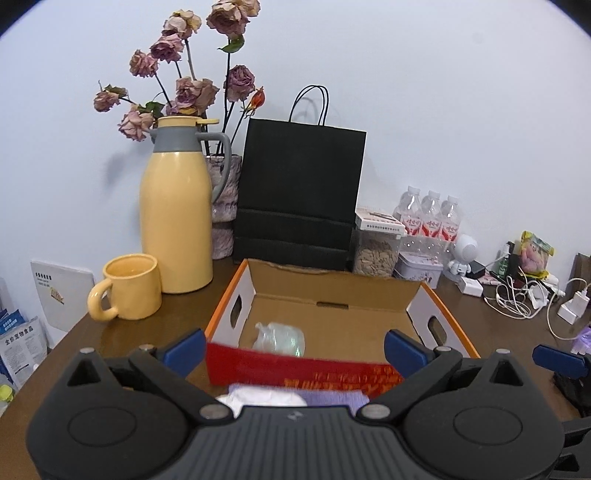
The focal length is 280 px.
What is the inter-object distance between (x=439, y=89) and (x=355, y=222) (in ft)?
1.507

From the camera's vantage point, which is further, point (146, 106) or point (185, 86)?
point (146, 106)

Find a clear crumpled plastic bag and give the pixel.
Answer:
(280,339)

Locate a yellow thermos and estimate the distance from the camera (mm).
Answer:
[176,218], 423 mm

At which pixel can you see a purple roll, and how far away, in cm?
[332, 398], 26.2 cm

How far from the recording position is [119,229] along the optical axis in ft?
2.342

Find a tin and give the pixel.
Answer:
[419, 264]

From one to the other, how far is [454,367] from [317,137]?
54.0cm

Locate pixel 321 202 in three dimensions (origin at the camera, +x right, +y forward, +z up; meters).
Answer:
(0.054, 0.573, 0.136)

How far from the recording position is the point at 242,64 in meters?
0.542

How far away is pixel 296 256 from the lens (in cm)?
61.7

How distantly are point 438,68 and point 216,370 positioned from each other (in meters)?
0.840

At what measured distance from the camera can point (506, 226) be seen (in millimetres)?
689

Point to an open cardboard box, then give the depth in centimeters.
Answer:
(332, 292), 49.1 centimeters

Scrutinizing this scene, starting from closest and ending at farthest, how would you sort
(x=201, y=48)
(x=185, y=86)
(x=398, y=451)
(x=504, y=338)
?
(x=398, y=451), (x=185, y=86), (x=504, y=338), (x=201, y=48)

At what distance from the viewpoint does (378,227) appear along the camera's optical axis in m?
0.536

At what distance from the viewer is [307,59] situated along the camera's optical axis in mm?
537

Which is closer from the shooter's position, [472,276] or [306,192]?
[306,192]

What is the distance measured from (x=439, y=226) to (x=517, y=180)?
0.365 meters

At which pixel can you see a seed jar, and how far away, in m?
[377, 247], 0.603 m

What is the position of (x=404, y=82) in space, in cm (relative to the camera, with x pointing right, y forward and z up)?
(27.9, 55.0, 47.4)

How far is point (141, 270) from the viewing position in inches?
16.73

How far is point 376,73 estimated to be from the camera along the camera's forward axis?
54.6 centimetres
